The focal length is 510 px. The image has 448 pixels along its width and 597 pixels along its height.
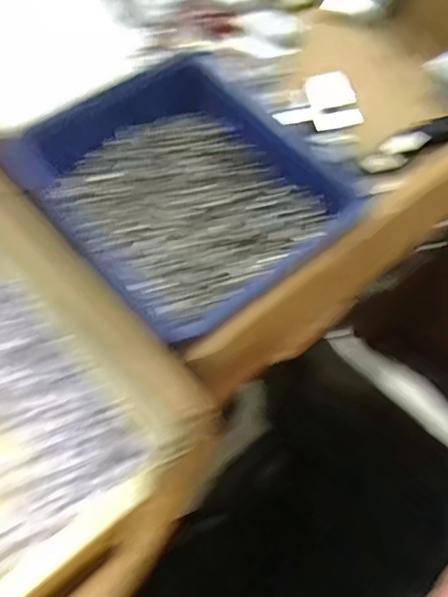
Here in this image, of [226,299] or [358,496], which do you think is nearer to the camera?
[226,299]

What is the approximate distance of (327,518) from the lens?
42.0cm

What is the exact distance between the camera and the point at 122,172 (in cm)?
27.3

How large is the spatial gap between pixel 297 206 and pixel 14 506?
192 mm

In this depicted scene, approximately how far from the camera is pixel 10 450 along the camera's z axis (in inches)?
8.52

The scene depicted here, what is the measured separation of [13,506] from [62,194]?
147mm

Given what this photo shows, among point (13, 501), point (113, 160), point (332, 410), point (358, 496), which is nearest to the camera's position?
point (13, 501)

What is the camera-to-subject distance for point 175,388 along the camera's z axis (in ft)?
0.66

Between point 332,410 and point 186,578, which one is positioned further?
point 332,410

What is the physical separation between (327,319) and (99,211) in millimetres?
133

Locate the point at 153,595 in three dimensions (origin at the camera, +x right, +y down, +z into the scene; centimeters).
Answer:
(-5.3, 22.2, 36.6)

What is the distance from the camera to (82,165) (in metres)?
0.27

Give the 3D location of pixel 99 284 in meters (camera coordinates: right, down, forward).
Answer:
(-0.054, -0.006, 0.219)

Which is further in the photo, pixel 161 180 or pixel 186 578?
pixel 186 578

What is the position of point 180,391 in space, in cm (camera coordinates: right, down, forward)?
(-1.7, 3.7, 20.0)

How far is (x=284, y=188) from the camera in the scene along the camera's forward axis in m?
0.27

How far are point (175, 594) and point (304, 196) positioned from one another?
0.31 m

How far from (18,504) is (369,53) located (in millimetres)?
378

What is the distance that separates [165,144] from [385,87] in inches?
7.44

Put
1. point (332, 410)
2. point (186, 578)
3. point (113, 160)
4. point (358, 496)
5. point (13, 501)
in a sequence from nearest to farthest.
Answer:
point (13, 501) < point (113, 160) < point (186, 578) < point (358, 496) < point (332, 410)

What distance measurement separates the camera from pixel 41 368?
234 millimetres

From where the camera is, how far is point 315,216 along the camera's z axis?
0.26 meters

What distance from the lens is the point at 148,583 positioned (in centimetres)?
37.0
